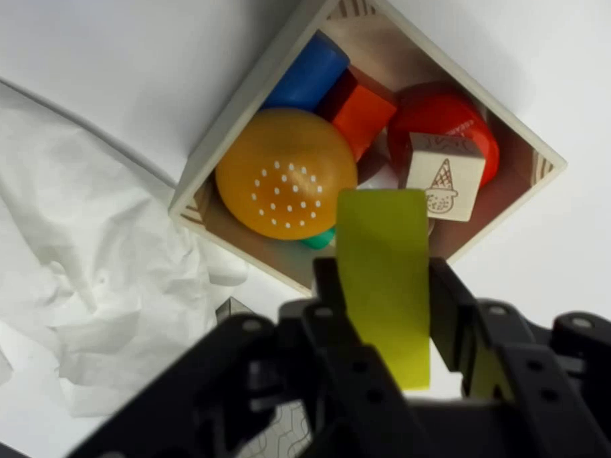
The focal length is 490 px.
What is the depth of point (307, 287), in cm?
25.5
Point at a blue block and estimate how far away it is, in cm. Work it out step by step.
Position in the image: (321, 63)
Endpoints: (287, 106), (335, 44)
Size in pixels = √((335 − 287)² + (106 − 44)²) = 78 px
True size ≈ 3.6 cm
Distance from the camera = focal length × true size / size in pixels = 490 × 3.6 / 78 = 22.6 cm
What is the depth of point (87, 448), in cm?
8.3
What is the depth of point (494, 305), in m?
0.129
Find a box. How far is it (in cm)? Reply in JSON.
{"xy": [191, 205], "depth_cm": 22.5}
